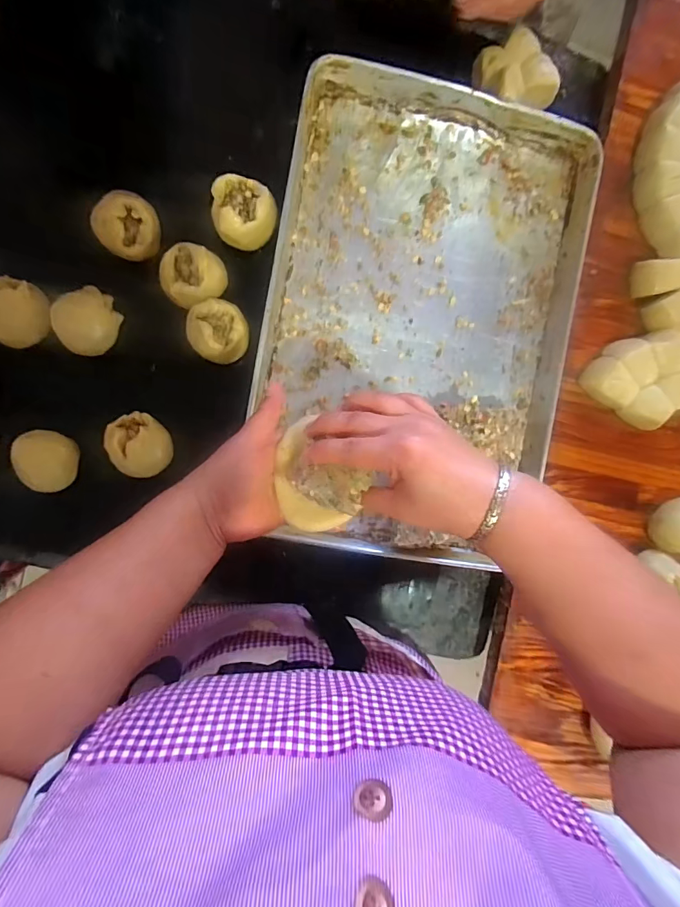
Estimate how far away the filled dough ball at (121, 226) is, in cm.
52.1
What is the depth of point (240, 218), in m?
0.53
